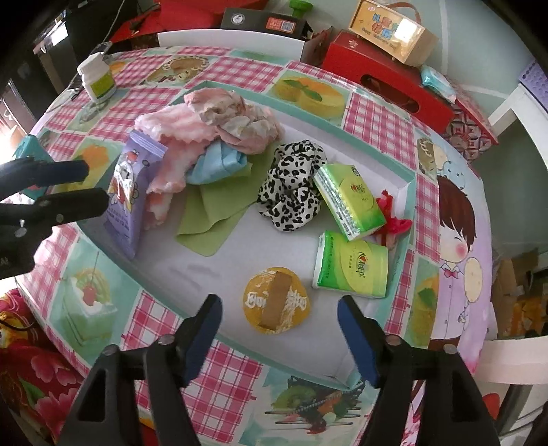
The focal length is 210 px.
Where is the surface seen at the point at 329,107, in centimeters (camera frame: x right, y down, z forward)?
(7.5, -19.3, 25.1)

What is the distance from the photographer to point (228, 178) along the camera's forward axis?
179mm

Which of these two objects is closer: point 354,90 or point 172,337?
point 172,337

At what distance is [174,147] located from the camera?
0.457 ft

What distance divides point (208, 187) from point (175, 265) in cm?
7.3

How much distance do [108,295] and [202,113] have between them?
182 millimetres

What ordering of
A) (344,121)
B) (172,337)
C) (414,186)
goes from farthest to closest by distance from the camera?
(344,121) > (414,186) > (172,337)

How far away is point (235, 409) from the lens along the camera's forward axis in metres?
0.14

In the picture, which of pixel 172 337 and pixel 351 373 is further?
pixel 351 373

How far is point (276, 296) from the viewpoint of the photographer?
0.501ft

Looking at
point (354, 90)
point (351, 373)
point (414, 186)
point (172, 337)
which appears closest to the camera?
point (172, 337)

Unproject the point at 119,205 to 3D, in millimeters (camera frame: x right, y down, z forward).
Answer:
(-137, -32, 142)

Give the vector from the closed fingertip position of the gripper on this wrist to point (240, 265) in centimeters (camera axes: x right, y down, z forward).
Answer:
(-3.2, -1.7, 4.3)

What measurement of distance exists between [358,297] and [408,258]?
0.08 meters

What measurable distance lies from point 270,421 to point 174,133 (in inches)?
10.07

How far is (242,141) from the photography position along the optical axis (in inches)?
6.14

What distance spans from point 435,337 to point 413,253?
4.07 inches

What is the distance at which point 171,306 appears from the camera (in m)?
0.14

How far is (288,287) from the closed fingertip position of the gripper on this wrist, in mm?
28

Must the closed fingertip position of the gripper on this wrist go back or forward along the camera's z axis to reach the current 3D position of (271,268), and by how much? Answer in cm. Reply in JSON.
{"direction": "forward", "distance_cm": 3.2}

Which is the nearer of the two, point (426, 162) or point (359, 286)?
point (359, 286)

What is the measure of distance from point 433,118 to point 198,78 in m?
0.50

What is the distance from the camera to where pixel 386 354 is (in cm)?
6.5

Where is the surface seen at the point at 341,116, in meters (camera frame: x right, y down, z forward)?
(0.090, -0.177, 0.249)

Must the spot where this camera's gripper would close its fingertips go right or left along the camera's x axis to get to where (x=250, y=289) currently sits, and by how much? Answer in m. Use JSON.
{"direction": "left", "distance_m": 0.022}

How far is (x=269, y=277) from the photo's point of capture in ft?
0.52

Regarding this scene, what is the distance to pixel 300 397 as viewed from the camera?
14.8 cm
